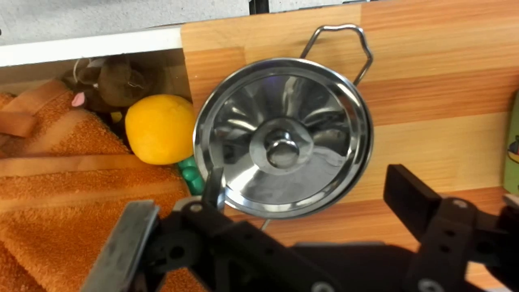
> If the lid and the yellow fruit located at x=161, y=119 swapped places, on which side of the lid would the yellow fruit located at x=161, y=119 then be in the image, right or left?
right
> If the arm carries something sideways from the yellow fruit located at x=161, y=119 to the lid, which direction does it move across the picture, right or left?
right
> Which half of the frame is the worse place to drop a tool that must not touch the part of the orange cloth located at x=62, y=207, right or left?
left
> Would the yellow fruit located at x=161, y=119 need a longer hook than the lid to pull it in to the camera?
yes
> If only the left half of the picture were kept, would the part of the orange cloth located at x=62, y=207 be cropped out?
no
